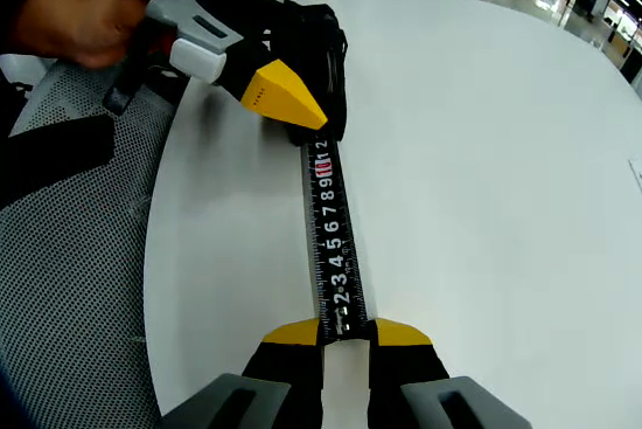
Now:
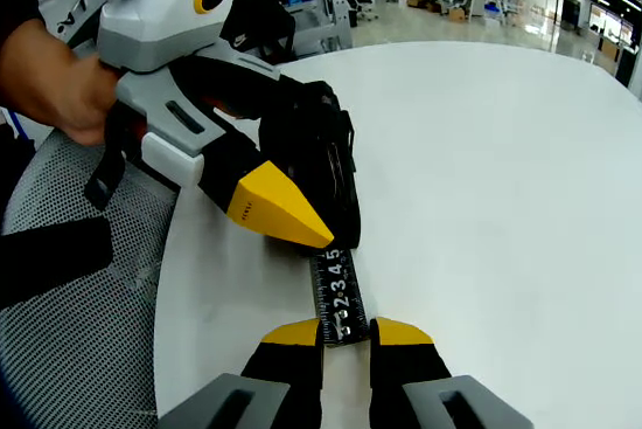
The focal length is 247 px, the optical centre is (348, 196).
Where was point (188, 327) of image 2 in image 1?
[181, 222]
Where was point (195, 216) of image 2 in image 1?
[194, 124]
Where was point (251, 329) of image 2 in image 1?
[242, 215]
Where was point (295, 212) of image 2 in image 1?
[299, 96]
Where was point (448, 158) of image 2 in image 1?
[431, 85]
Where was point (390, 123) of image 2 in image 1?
[381, 52]
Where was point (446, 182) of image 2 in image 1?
[427, 103]
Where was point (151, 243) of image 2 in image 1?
[149, 149]
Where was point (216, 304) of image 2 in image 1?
[211, 196]
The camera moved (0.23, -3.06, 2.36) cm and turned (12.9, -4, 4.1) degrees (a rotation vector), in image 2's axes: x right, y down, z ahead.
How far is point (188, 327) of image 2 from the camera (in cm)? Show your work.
Match in image 1: (181, 222)
Lens distortion: too large to triangulate
Depth: about 13.1 cm
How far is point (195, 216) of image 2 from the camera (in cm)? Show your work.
Match in image 1: (194, 124)
Lens distortion: too large to triangulate
Depth: about 19.4 cm
